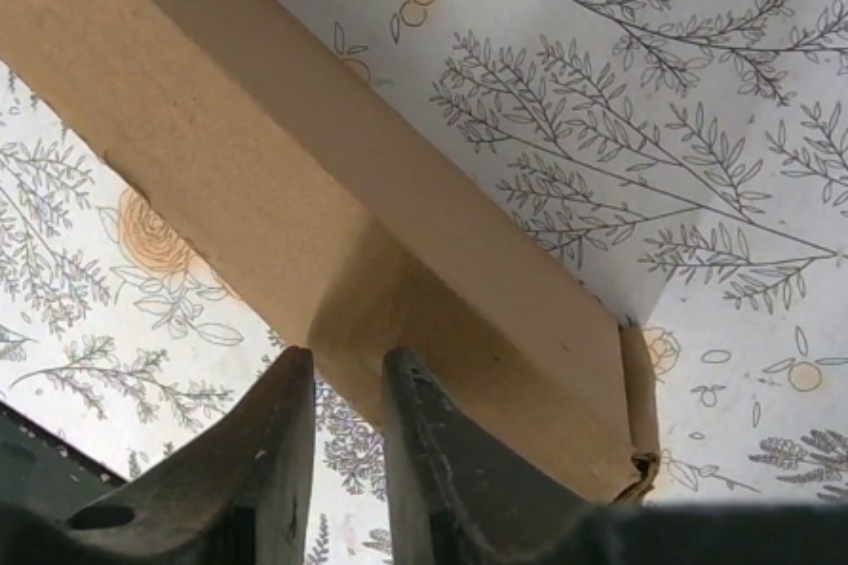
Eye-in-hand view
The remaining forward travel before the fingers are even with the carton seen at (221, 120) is 3.6 centimeters.
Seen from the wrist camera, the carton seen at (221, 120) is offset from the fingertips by 2.3 centimeters left.
